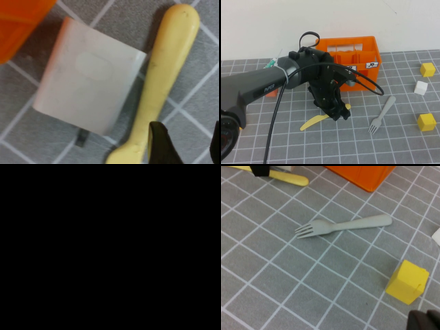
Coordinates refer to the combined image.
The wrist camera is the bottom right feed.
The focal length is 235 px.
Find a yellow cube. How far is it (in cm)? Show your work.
Position in the image: (407, 282)
Opposite edges: (399, 300), (416, 266)
Span in pixels = √((416 − 399)² + (300 − 266)²) = 38 px
Actual span ≈ 4.9 cm
Distance = focal length × actual span ÷ span in pixels = 235 × 4.9 ÷ 38 = 30.3 cm
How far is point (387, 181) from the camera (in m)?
0.441
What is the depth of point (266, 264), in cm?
29.9
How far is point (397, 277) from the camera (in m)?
0.285
